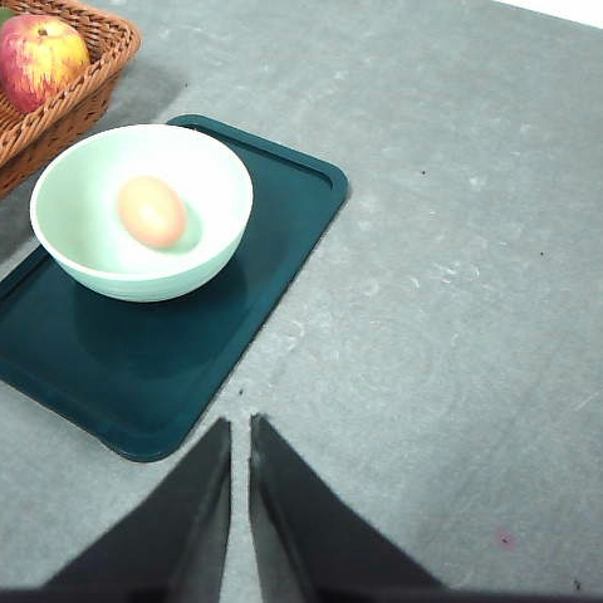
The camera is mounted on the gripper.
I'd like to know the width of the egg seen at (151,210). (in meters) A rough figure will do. 0.05
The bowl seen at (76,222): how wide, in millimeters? 127
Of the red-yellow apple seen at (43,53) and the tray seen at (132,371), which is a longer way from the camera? red-yellow apple
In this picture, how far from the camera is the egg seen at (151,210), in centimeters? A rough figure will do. 39
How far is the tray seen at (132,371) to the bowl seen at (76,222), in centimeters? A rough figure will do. 10
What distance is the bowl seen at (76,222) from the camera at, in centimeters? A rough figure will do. 37
